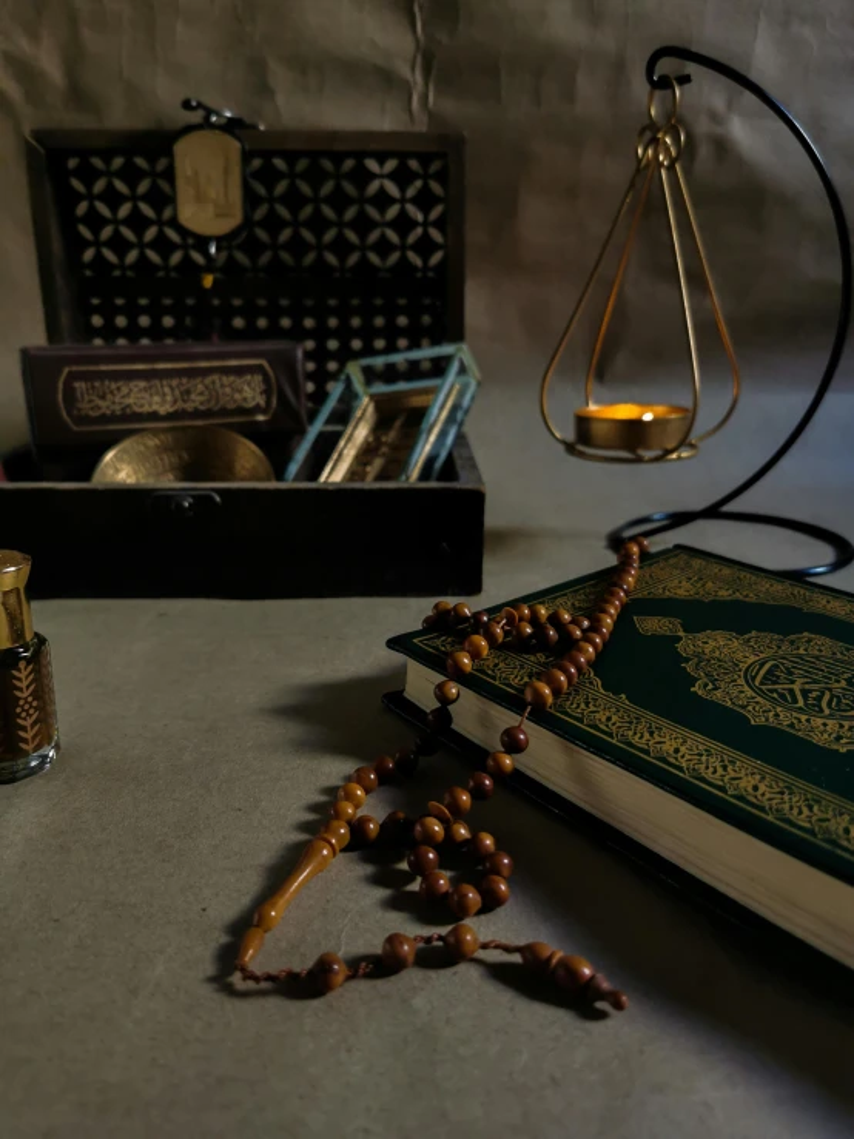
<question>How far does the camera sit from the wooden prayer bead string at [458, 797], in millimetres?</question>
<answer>402 mm.</answer>
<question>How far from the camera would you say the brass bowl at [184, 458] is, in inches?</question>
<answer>22.9 in.</answer>
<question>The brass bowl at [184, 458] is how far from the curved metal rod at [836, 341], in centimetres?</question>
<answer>24.6 cm.</answer>
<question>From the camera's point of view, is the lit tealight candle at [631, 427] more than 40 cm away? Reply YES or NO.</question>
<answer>YES.</answer>
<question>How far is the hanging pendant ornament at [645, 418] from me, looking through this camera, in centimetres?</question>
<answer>55.0 cm.</answer>
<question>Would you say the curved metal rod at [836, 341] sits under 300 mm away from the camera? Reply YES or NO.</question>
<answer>NO.</answer>
